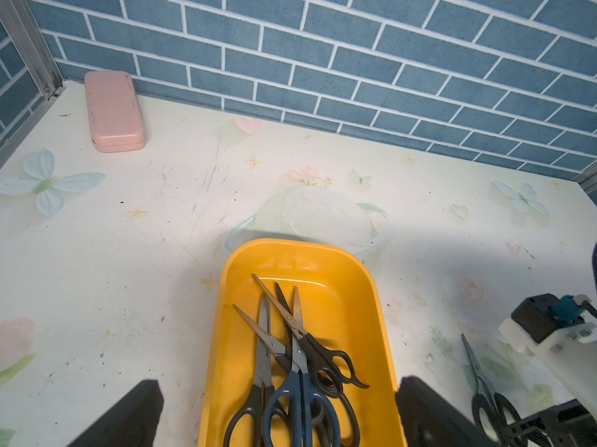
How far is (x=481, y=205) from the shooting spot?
51.5 centimetres

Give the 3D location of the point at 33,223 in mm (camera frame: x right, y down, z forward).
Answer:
(-321, -1, 277)

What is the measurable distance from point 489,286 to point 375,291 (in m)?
0.252

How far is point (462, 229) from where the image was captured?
46.2 centimetres

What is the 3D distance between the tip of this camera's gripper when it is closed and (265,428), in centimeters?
15.5

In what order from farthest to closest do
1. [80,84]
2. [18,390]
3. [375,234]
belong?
[80,84] > [375,234] > [18,390]

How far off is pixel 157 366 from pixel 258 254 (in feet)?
0.478

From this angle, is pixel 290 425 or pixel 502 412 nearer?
pixel 290 425

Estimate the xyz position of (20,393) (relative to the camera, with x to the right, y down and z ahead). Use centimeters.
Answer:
(-24.7, 14.1, 19.4)

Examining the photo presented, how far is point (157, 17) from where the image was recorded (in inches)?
15.68

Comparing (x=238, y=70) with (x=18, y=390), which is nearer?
(x=18, y=390)

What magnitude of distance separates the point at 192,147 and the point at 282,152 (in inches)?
6.03

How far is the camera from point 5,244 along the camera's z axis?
25.7cm

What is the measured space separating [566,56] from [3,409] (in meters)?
0.850

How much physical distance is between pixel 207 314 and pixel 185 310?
0.98 inches

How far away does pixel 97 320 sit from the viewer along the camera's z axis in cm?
24.1

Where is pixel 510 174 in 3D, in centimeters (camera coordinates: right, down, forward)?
(46.8, -9.9, 60.4)

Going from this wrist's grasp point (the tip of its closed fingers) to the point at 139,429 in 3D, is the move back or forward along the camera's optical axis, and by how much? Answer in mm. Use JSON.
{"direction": "back", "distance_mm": 25}

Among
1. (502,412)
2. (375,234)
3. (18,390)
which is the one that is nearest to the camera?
(18,390)

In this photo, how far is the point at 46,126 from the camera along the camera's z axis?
1.182ft

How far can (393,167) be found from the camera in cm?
51.1

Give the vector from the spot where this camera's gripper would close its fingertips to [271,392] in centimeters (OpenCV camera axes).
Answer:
(-1.9, 10.0, 14.4)

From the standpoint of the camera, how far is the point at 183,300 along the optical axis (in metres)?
0.274

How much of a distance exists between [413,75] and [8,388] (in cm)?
66.5

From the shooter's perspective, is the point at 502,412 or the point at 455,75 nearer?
the point at 502,412

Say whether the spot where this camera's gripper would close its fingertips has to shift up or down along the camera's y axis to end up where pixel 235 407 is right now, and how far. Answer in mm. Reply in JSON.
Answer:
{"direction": "down", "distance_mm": 112}

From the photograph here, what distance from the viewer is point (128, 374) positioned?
0.732 ft
